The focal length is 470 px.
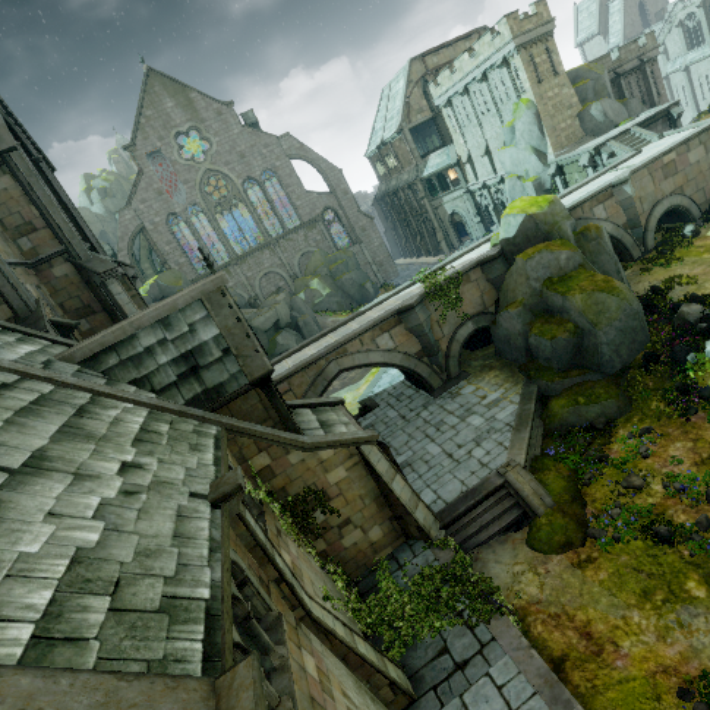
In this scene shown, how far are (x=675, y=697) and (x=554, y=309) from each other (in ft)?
46.2

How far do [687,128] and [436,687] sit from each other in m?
34.4

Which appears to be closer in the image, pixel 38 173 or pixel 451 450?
pixel 451 450

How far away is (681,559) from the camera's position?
38.3ft

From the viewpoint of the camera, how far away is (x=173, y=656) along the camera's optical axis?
17.6 feet

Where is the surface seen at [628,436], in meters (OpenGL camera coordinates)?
(9.74, -2.89, -16.09)

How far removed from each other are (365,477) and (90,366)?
28.7 ft

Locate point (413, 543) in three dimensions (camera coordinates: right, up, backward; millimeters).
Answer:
(1953, -6089, -15390)

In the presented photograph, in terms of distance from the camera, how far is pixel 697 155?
2617 centimetres

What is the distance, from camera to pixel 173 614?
5.96m

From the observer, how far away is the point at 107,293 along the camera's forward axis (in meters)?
19.2

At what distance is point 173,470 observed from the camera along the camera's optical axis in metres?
9.69

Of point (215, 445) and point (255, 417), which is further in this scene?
point (255, 417)

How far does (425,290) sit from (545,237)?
247 inches

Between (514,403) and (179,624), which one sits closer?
(179,624)

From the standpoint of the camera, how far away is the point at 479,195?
47.8 metres

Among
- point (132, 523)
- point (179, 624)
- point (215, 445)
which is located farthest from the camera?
point (215, 445)

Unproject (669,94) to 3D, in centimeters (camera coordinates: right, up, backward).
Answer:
(4513, 3735, -6230)

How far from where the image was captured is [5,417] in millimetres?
9448

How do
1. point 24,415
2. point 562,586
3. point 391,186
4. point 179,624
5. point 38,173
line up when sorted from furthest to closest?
point 391,186 > point 38,173 > point 562,586 > point 24,415 > point 179,624

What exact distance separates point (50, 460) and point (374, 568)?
32.8 ft

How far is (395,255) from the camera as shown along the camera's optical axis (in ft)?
221

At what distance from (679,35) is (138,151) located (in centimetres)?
6993
